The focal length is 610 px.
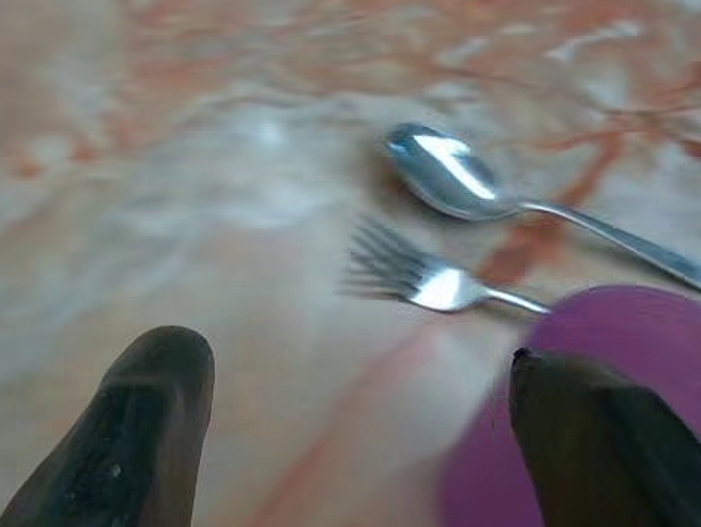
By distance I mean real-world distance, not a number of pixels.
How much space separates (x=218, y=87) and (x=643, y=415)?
25.6 centimetres

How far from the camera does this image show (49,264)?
21.8 cm

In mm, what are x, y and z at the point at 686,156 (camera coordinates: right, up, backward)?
(167, 53, -313)

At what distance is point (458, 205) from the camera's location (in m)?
0.249

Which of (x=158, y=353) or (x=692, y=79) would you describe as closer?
(x=158, y=353)

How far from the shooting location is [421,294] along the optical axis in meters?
0.236

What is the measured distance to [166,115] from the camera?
0.271 metres

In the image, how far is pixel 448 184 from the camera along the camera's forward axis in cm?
24.7

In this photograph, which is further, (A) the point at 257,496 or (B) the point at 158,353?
(A) the point at 257,496

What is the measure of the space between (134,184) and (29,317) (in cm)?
7.1

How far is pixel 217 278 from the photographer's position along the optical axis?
8.94 inches

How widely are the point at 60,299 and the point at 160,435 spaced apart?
0.551 feet

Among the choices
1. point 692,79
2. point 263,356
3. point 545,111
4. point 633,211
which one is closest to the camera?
point 263,356

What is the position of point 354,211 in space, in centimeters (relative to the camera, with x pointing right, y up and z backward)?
(0.1, 2.2, -25.6)

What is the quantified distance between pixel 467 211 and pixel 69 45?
0.206 meters

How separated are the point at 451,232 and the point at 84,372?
0.155m

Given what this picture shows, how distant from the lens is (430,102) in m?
0.304

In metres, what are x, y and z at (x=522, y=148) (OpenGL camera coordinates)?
(0.082, 0.054, -0.296)

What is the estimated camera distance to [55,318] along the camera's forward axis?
0.206 m

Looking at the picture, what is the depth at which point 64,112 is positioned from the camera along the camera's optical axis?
0.262 m

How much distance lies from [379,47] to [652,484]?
0.959 ft

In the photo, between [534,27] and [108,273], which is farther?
[534,27]

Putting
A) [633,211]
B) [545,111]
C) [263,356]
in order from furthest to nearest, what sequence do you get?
1. [545,111]
2. [633,211]
3. [263,356]
